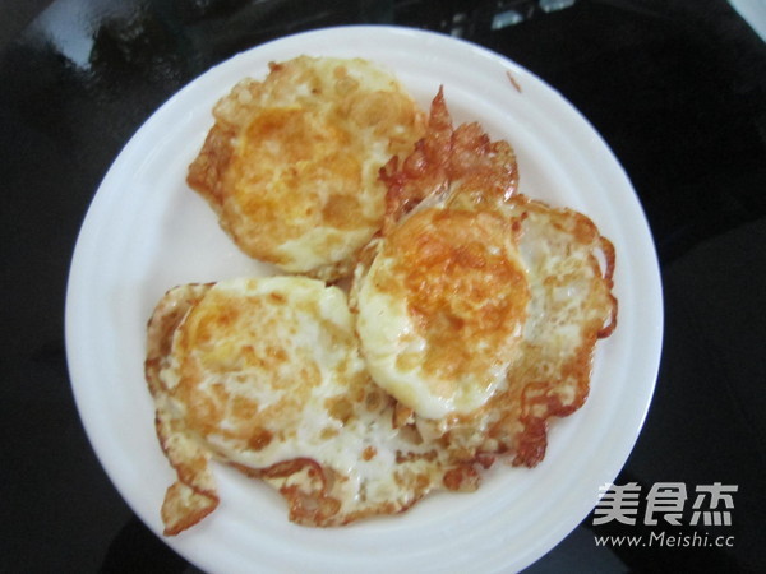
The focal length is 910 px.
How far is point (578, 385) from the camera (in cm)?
32.9
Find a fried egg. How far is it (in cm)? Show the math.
Pixel: (483, 301)
Edges: (439, 95), (518, 462)
Size in pixels = √((518 − 439)² + (462 − 95)²) = 375 px
Real size ≈ 13.5 cm
Depth = focal length × real size ÷ size in pixels = 910 × 13.5 ÷ 375 = 32.8 cm
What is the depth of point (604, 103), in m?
0.416
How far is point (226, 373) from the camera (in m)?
0.321
